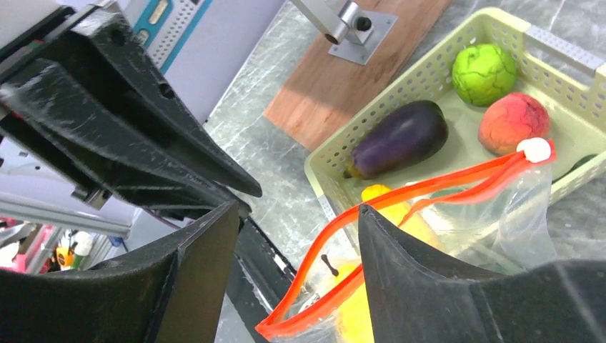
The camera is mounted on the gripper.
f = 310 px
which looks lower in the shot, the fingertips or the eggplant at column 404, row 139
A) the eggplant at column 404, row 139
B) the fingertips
B)
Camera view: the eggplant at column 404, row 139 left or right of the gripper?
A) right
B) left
A)
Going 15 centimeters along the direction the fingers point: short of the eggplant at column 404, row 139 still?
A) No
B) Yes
B)
